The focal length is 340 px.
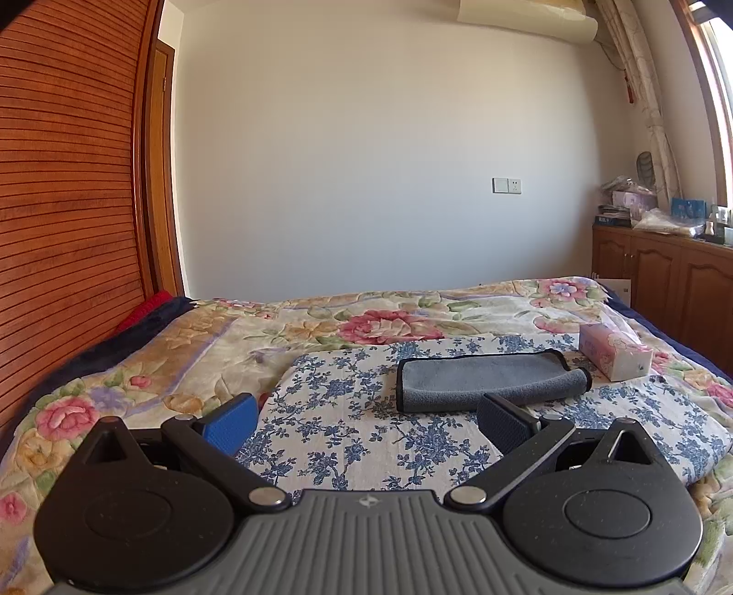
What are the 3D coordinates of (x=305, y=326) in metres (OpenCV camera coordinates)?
(-0.175, 0.025, 0.913)

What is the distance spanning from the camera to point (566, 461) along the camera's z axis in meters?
0.083

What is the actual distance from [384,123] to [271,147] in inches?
24.44

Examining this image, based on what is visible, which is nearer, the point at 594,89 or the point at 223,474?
the point at 223,474

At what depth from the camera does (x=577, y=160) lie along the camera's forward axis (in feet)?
5.181

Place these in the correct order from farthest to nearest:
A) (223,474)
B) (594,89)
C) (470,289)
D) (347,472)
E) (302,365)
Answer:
(594,89) > (470,289) > (302,365) > (347,472) > (223,474)

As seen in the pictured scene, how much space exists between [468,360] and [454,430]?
0.203 metres

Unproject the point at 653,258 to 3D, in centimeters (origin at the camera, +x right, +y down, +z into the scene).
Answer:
(132.2, -27.2, 116.5)

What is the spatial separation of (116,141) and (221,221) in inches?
44.54

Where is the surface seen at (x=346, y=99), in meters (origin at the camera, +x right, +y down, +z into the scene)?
(-0.129, -1.166, 1.559)

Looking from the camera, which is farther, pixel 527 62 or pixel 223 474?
pixel 527 62

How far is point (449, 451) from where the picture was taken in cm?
36.2

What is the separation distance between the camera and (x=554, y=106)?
4.902ft

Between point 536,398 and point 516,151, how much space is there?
1.668 m

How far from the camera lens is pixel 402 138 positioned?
1.621 metres

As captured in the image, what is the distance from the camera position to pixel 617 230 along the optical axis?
4.720 ft

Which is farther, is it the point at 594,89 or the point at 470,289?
the point at 594,89

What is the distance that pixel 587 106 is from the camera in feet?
4.794

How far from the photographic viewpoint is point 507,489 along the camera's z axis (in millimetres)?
62

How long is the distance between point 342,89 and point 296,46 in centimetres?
42.1

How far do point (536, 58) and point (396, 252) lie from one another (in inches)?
59.56

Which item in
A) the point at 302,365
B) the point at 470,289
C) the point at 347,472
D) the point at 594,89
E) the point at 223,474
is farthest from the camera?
the point at 594,89

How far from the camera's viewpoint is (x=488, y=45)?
1406 millimetres
